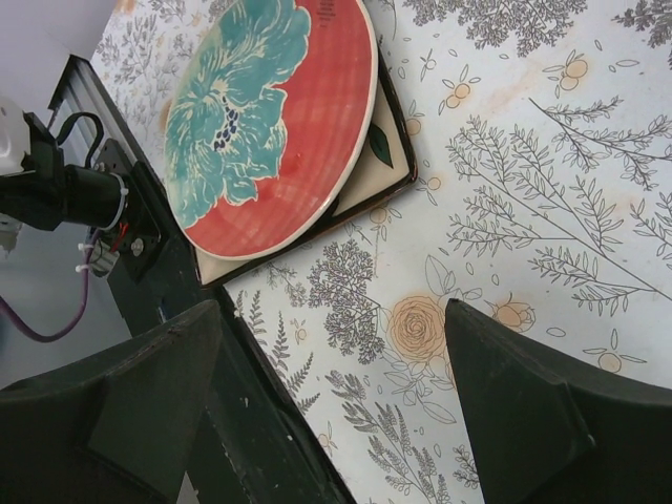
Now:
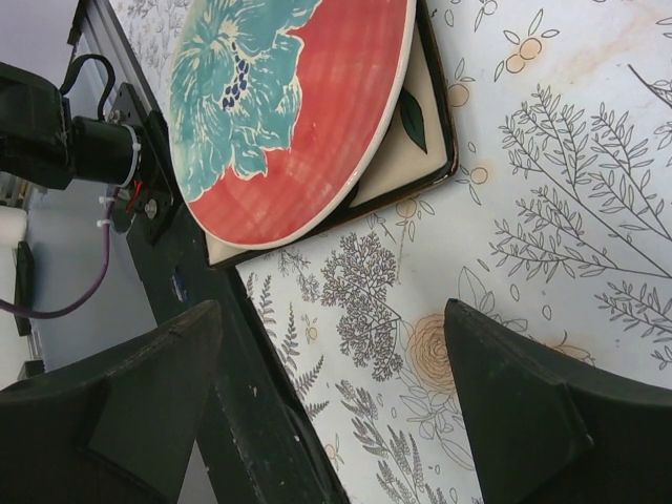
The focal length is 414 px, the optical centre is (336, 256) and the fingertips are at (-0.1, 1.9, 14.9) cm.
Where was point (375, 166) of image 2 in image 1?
[351, 183]
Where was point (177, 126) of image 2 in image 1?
[172, 166]
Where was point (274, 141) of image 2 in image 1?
[263, 171]
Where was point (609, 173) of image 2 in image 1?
[526, 171]
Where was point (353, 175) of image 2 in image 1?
[336, 186]
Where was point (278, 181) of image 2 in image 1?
[268, 203]
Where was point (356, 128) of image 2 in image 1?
[335, 153]
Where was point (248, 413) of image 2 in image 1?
[240, 424]
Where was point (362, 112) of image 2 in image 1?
[340, 140]
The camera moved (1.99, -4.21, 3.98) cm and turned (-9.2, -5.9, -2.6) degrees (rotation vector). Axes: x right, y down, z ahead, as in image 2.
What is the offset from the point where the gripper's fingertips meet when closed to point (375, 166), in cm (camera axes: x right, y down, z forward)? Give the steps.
In image 1: (351, 183)
Lens distortion: small
Corrected for the turn = (351, 183) rotated by (9.2, 5.9, 2.6) degrees = (401, 113)
Shift in y = 113 − 166 = -53 px
Pixels from centre = 113 − 256 = -143 px
Depth = (focal length × move down − pixels from centre × move ahead) ÷ shift = (414 × (-4.21) − (-143) × 3.98) ÷ (-53) = (-1742.94 − (-569.14)) ÷ (-53) = -1173.8 ÷ (-53) = 22.1 cm
Right of the camera = (x − centre x) × depth ÷ focal length = (375 − 336) × 22.1 ÷ 414 = 2.1 cm
Down from the camera = (y − centre y) × depth ÷ focal length = (166 − 256) × 22.1 ÷ 414 = -4.8 cm
From the fingertips = (right, down, depth) − fingertips = (2.1, -4.8, 22.1) − (-0.1, 1.9, 14.9) = (2.2, -6.7, 7.2) cm
Between the fingers? no
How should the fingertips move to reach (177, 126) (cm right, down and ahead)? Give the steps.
In image 1: (172, 166)
Lens distortion: small
Corrected for the turn = (172, 166) rotated by (9.2, 5.9, 2.6) degrees = (219, 91)
Shift in x = 219 − 177 = 42 px
Pixels from centre = 219 − 336 = -117 px
Depth = (focal length × move right − pixels from centre × move ahead) ÷ shift = (414 × 1.99 − (-117) × 3.98) ÷ 42 = (823.86 − (-465.66)) ÷ 42 = 1289.52 ÷ 42 = 30.7 cm
Right of the camera = (x − centre x) × depth ÷ focal length = (177 − 336) × 30.7 ÷ 414 = -11.8 cm
Down from the camera = (y − centre y) × depth ÷ focal length = (126 − 256) × 30.7 ÷ 414 = -9.6 cm
From the fingertips = (right, down, depth) − fingertips = (-11.8, -9.6, 30.7) − (-0.1, 1.9, 14.9) = (-11.7, -11.5, 15.8) cm
Between the fingers? no
